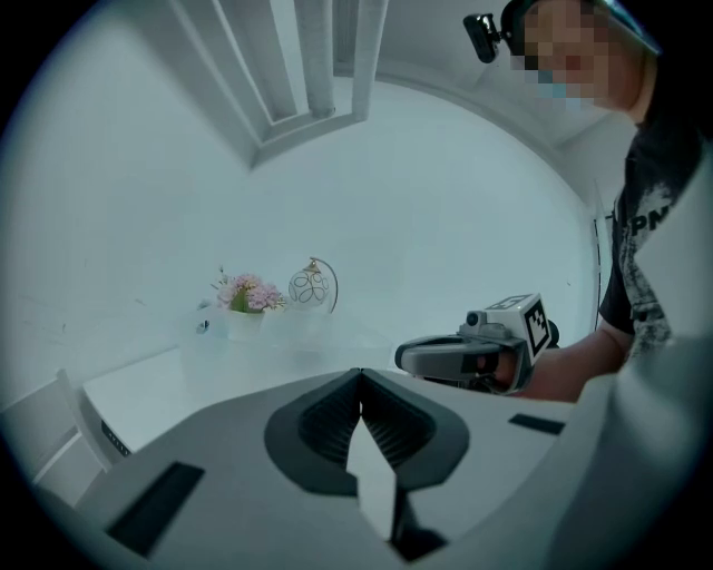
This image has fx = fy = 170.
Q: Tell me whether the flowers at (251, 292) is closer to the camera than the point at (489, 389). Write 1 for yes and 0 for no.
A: 0
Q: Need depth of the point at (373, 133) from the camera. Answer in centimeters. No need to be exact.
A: That's 71 centimeters.
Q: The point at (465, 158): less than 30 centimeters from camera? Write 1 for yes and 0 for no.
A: 0
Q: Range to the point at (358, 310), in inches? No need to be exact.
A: 27 inches, roughly.
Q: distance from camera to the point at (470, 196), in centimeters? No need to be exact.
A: I'd say 73 centimeters.
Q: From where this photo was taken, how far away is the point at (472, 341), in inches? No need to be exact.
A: Maybe 7 inches.
